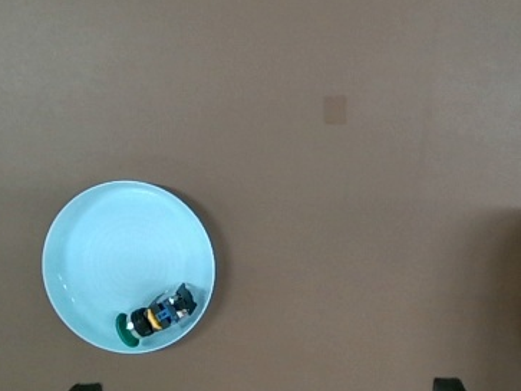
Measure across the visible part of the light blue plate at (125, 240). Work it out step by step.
Physical span ≈ 18.5 cm
Edges: (42, 267), (214, 267)
Span in pixels = 214 - 42 = 172 px
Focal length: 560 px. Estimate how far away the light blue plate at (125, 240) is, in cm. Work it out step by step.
Depth = focal length * physical span / span in pixels = 560 * 18.5 / 172 = 60.2 cm
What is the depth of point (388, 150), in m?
0.583
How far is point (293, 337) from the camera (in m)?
0.602
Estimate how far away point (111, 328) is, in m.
0.601
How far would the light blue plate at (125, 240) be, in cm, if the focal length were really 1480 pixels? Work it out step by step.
Depth = focal length * physical span / span in pixels = 1480 * 18.5 / 172 = 159.2 cm
